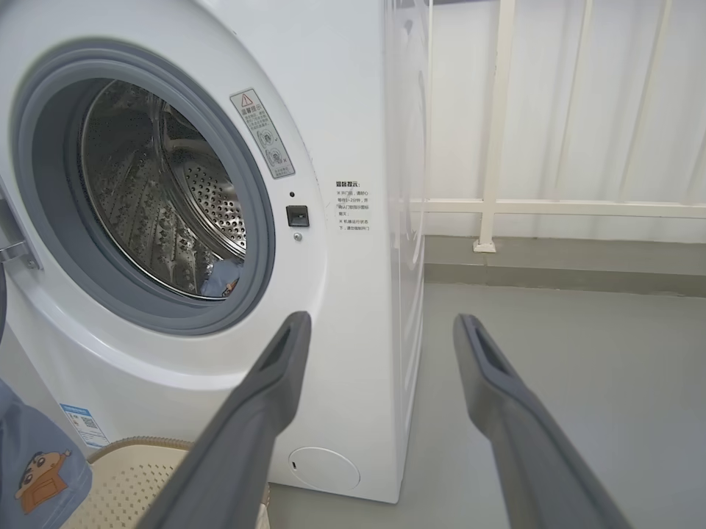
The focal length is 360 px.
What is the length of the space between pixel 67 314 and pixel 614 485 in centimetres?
83.4

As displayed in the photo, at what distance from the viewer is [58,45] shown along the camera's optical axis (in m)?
0.338

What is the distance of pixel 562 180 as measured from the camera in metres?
1.001

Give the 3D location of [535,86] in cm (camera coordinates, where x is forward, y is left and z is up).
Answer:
(91.7, -48.6, 47.5)

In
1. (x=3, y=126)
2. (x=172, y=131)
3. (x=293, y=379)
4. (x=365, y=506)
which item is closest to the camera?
(x=293, y=379)

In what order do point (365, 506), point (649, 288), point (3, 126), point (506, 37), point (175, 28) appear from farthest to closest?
point (649, 288), point (506, 37), point (365, 506), point (3, 126), point (175, 28)

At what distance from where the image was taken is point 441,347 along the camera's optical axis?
84.0 centimetres

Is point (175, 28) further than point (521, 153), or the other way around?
point (521, 153)

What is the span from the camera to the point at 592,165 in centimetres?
96.7

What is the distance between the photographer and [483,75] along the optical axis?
36.35 inches

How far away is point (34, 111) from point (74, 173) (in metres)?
0.116

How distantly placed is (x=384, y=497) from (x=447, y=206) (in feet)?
2.575

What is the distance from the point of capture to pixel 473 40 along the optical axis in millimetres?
896

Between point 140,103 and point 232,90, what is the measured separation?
36.0 centimetres

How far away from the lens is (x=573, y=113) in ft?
2.991

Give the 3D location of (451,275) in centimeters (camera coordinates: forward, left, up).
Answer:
(109.0, -30.7, -3.4)

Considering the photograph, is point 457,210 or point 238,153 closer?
point 238,153

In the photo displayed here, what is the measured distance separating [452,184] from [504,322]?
43.3 cm

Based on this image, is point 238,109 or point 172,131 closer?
point 238,109

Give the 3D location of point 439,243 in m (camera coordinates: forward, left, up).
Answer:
(1.188, -0.292, 0.069)

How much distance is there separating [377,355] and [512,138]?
860mm

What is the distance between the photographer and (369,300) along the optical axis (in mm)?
362

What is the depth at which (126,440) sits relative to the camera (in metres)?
0.519
